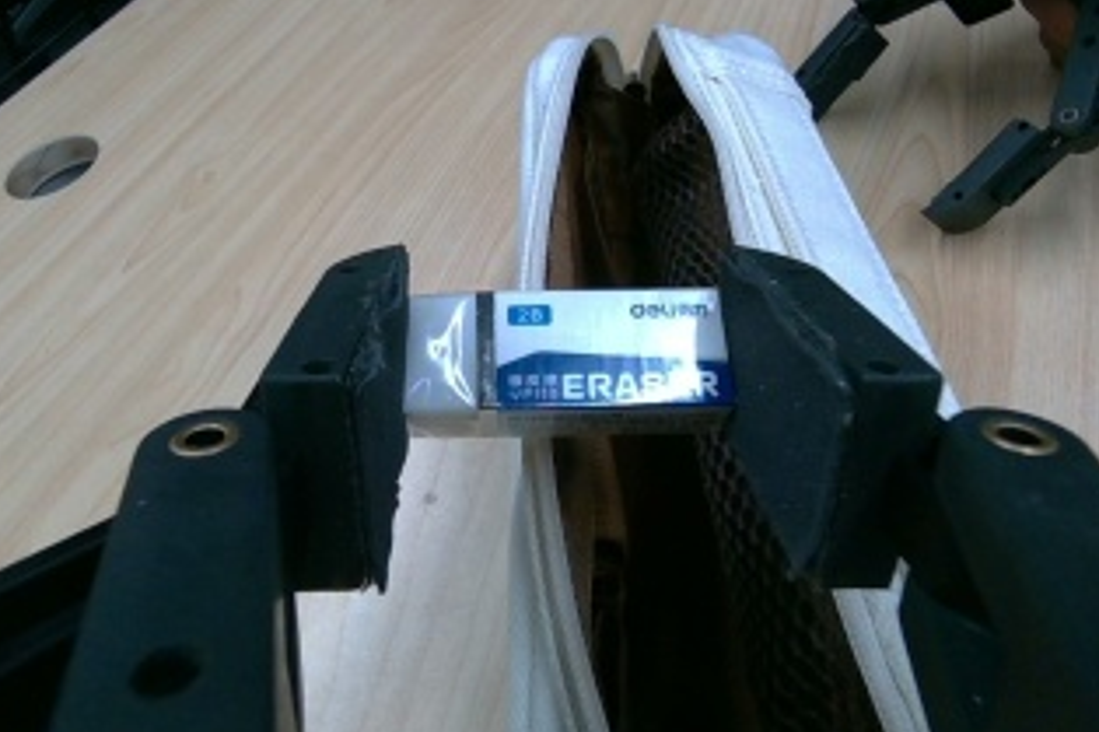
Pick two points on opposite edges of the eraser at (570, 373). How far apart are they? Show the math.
Physical size ≈ 1.9 cm
Opposite edges: (570, 292), (570, 432)
Size in pixels = 432 - 292 = 140 px
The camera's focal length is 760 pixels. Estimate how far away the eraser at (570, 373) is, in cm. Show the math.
Distance from the camera = focal length × physical size / size in pixels = 760 × 1.9 / 140 = 10.3 cm
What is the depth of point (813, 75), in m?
0.299
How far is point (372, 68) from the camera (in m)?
0.397
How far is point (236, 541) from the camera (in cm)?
6.1
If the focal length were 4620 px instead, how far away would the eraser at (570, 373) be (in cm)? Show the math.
Distance from the camera = focal length × physical size / size in pixels = 4620 × 1.9 / 140 = 62.7 cm
